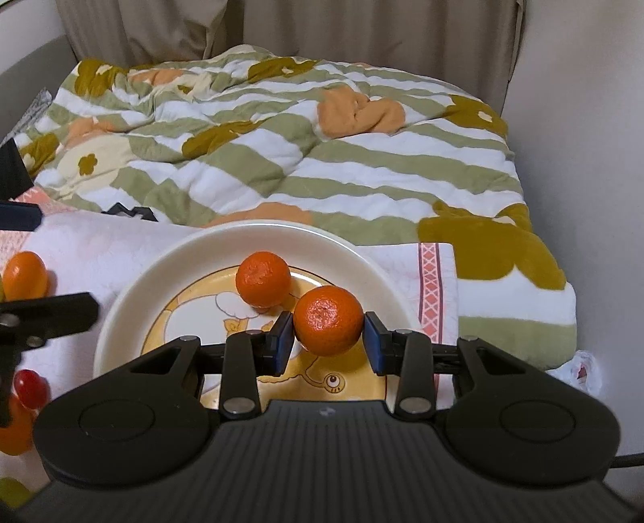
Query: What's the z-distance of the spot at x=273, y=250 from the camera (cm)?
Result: 20.9 cm or so.
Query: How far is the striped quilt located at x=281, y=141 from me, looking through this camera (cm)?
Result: 58.0 cm.
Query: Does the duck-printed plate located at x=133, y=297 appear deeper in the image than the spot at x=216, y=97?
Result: No.
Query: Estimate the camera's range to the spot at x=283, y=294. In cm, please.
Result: The camera is 18.7 cm from the spot at x=283, y=294.
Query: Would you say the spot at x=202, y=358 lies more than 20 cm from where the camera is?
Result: No.
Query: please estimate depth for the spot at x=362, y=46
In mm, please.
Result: Estimated at 1001 mm.
